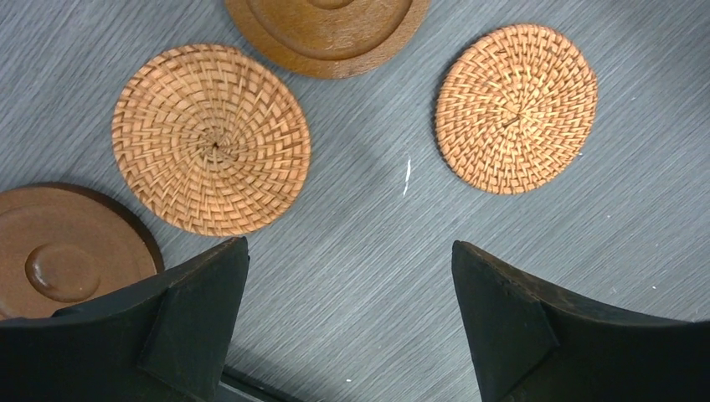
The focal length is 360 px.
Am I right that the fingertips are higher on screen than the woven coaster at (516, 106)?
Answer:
No.
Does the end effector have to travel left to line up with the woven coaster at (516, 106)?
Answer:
no
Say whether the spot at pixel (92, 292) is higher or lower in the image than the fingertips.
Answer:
The spot at pixel (92, 292) is lower in the image.
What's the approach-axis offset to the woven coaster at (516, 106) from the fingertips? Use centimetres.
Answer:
9.9 cm more.
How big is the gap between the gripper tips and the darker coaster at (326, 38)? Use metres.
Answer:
0.112 m, roughly.
